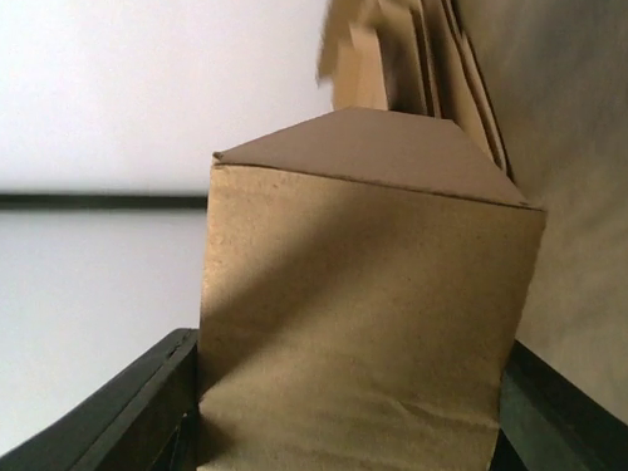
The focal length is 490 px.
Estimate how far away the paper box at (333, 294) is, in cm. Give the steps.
Real size ≈ 4.7 cm
Edges: (204, 293), (525, 296)
Apparent size = √((525 - 204)² + (296 - 293)²) = 321 px
Distance from the camera = focal length × real size / apparent size = 490 × 4.7 / 321 = 7.2 cm
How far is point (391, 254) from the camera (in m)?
0.07
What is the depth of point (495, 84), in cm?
38.8
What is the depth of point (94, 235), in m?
0.91
